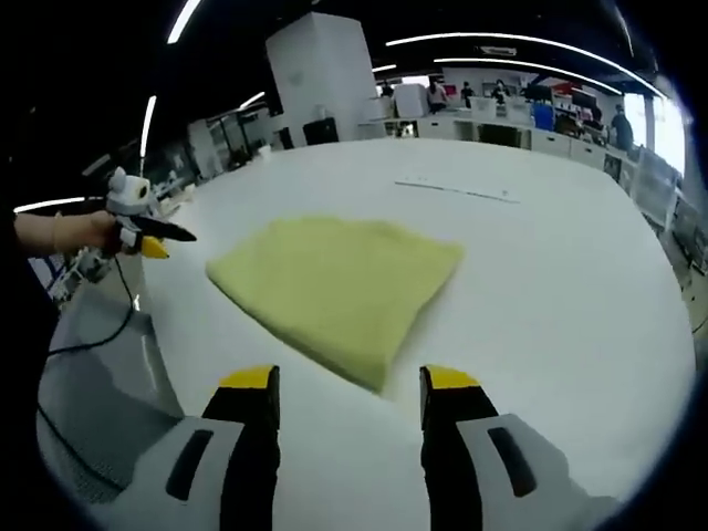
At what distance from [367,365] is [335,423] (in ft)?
0.186

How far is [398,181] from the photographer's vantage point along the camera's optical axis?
521 millimetres

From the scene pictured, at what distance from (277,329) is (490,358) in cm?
21.3

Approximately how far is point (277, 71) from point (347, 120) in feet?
4.760

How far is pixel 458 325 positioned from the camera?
0.199 m

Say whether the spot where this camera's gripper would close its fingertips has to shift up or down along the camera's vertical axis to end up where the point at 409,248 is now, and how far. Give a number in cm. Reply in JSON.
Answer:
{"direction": "up", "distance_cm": 7.8}

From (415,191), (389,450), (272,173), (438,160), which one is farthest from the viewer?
(272,173)

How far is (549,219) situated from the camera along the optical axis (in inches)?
11.49

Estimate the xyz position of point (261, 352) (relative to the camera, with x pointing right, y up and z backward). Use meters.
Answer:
(-0.092, -0.090, -0.221)

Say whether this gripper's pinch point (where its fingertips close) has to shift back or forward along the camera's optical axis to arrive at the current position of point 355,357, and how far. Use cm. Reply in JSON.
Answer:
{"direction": "forward", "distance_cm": 6.6}

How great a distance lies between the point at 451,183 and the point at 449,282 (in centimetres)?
32.4

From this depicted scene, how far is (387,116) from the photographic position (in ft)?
7.544

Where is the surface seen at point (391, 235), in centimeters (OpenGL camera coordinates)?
(5.9, 4.4, -32.7)

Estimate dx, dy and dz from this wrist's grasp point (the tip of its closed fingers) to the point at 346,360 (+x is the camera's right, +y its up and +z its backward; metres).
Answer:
(-0.014, -0.027, -0.067)

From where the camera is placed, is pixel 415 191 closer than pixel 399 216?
No

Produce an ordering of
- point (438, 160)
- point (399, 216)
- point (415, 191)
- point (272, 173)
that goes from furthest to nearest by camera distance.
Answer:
point (272, 173) > point (438, 160) > point (415, 191) > point (399, 216)

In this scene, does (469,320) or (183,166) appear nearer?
(469,320)

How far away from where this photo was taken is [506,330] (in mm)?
178

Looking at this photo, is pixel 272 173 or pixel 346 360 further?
pixel 272 173

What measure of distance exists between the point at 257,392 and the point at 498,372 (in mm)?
179

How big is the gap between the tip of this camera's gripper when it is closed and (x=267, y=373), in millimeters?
59

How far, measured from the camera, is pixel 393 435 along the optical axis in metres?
0.136

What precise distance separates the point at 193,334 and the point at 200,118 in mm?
6700

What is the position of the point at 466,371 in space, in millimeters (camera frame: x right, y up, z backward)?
(96, -86, -162)

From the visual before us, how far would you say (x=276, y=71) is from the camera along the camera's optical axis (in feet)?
8.016

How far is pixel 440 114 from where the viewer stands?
208.6cm

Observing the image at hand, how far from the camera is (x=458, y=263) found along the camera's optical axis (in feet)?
0.866
